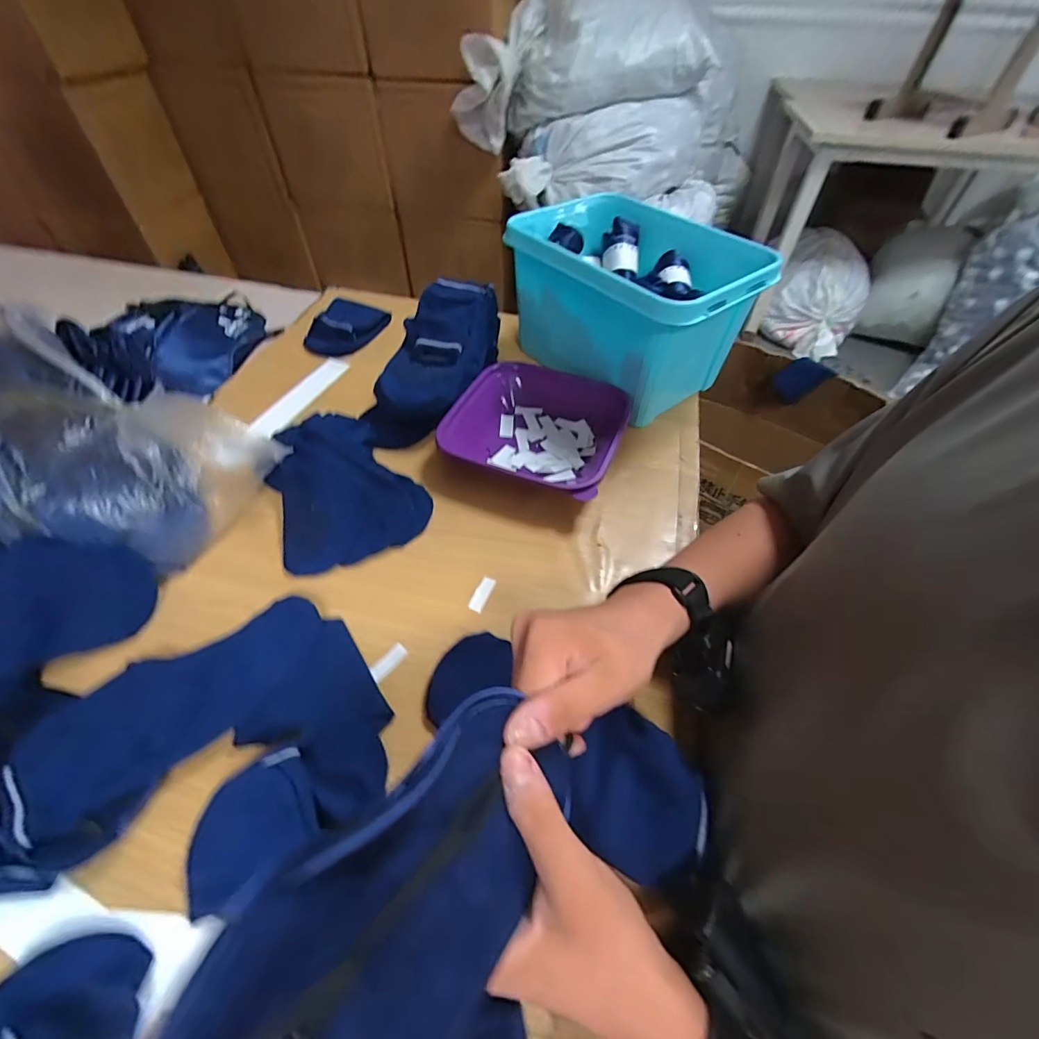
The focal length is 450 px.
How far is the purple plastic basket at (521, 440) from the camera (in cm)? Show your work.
Endpoints: (459, 398), (615, 451)
True size ≈ 18.8 cm
Apparent size = sqrt((615 - 459)^2 + (451 - 398)^2) = 165 px
Depth = focal length * true size / apparent size = 450 * 18.8 / 165 = 51.3 cm
